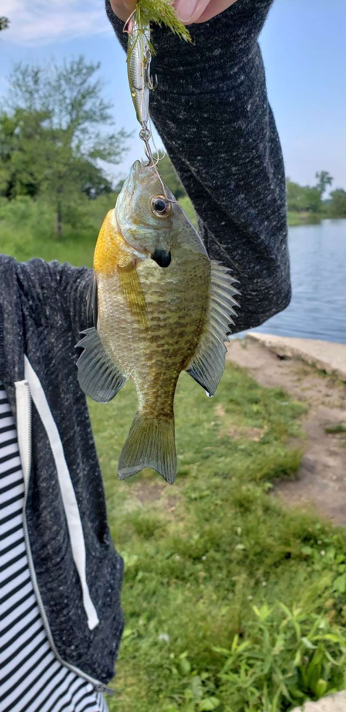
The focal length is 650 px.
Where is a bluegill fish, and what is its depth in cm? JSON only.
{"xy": [151, 315], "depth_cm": 31.8}
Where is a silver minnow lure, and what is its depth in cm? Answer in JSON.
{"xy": [139, 67], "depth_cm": 30.7}
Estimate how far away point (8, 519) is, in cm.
42.1
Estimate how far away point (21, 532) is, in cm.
42.9
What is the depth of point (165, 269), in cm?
31.8
